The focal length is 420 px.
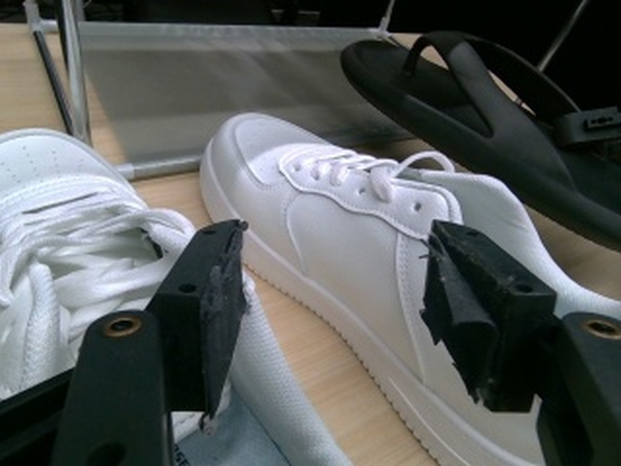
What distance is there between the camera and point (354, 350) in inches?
9.36

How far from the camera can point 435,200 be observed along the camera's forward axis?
0.175 meters

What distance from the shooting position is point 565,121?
1.015ft

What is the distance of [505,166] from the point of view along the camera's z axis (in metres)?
0.274

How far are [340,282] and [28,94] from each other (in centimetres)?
31.3

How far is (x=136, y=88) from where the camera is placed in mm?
380

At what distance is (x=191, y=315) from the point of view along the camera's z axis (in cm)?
7.1

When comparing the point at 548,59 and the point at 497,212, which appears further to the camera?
the point at 548,59

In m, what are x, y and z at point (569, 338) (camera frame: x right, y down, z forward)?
(0.040, 0.016, 0.066)

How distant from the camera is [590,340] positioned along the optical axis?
6.4cm

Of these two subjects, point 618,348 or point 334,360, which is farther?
point 334,360

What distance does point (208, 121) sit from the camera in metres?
0.366

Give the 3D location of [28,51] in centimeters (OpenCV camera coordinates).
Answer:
(-26.8, -17.2, 38.9)

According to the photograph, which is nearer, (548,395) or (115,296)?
(548,395)

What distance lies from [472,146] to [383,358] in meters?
0.157

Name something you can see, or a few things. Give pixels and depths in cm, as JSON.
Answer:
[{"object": "two-shelf metal shoe rack", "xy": [210, 80], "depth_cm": 42.1}]

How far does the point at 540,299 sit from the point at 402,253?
0.355 feet

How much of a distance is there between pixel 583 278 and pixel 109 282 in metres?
0.350
